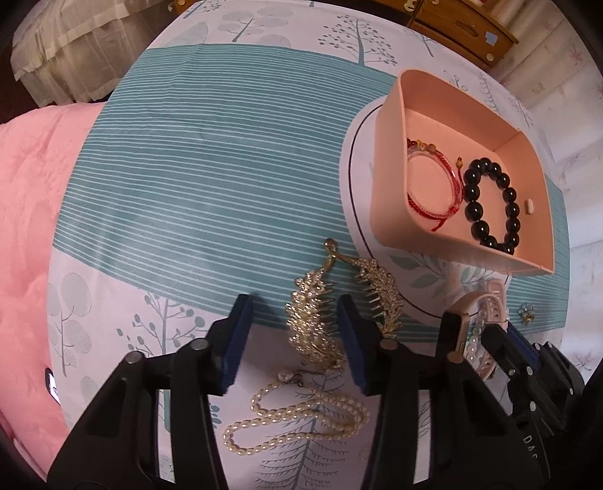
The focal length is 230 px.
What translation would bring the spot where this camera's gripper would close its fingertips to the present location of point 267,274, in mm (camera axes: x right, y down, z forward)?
(-16, -13, 1)

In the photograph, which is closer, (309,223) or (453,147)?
(309,223)

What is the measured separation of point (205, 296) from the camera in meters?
0.126

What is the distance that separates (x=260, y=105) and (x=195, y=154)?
6.0 cm

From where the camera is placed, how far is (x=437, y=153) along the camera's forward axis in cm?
15.0

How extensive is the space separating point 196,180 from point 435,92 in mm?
193

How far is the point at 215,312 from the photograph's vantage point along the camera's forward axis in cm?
12.5

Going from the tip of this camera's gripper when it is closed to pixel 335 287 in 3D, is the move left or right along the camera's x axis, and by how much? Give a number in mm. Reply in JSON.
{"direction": "right", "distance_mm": 24}

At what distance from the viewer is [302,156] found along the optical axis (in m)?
0.146

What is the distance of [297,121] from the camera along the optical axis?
0.151 meters

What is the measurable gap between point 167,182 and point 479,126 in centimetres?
26.3

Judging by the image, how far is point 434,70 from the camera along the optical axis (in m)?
0.184

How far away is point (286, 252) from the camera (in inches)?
5.28

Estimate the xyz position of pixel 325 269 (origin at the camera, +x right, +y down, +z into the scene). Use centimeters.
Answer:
(1.7, 1.9, 13.3)

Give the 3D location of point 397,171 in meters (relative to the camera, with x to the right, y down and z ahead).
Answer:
(0.052, -0.033, 0.107)

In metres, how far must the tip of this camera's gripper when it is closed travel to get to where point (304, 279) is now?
0.011

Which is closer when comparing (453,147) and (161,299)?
(161,299)

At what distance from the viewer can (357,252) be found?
0.138 m

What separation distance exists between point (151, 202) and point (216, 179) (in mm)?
48

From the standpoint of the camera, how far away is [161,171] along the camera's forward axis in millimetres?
136

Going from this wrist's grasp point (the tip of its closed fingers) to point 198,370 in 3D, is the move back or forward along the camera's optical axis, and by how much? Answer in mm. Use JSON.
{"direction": "back", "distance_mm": 69}

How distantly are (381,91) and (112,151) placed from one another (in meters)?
0.234

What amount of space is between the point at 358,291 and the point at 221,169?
0.114 m

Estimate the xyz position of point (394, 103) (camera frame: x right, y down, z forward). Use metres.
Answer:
(0.062, -0.084, 0.119)

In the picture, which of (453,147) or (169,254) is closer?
(169,254)
